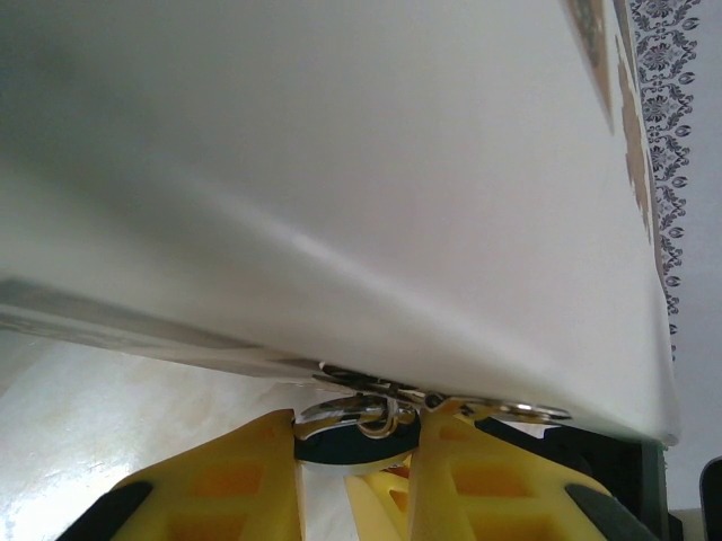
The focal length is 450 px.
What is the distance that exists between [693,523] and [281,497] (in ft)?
0.496

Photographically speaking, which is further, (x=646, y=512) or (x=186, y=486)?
(x=646, y=512)

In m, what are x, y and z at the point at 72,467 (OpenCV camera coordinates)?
(-0.073, 0.051, 0.115)

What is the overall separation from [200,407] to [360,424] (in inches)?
3.11

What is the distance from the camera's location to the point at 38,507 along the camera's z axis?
0.358ft

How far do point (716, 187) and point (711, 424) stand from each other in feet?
0.925

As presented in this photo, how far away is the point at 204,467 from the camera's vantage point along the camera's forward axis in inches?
2.71

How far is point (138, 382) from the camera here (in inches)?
5.00

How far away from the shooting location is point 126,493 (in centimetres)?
6.1

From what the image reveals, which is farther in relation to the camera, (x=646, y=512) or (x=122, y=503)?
(x=646, y=512)

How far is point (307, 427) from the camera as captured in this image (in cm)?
8.1

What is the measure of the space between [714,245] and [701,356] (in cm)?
13.4

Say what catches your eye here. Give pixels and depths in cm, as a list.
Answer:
- silver shackle (378, 416): 8.6 cm

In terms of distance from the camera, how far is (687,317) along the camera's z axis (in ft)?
1.747

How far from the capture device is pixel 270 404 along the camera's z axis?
0.168 metres

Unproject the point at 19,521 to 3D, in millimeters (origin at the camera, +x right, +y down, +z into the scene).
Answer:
(-81, 60, 106)

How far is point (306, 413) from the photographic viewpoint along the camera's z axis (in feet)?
0.284
